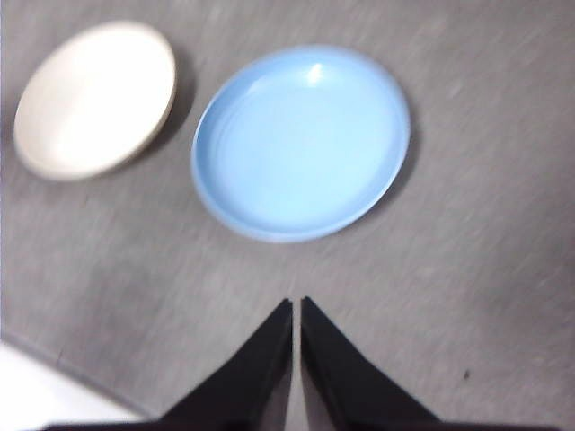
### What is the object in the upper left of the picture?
A white plate or shallow bowl

### Need depth of the blue plate located at (302, 143) from the camera.
38.8 centimetres

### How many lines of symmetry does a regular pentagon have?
A regular pentagon has five lines of symmetry.

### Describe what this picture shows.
Two round dishes, one light blue and one off-white, sit on a dark grey surface, with the dark tips of a gripper at the bottom edge.

### Compare the depth of the spot at pixel (119, 305) and the spot at pixel (99, 175). Which is farther?
the spot at pixel (99, 175)

### Distance of the spot at pixel (362, 131) from the lens?
37.7 centimetres

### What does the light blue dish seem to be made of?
It looks like smooth, shiny plastic or glazed ceramic.

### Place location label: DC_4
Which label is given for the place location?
DC_4

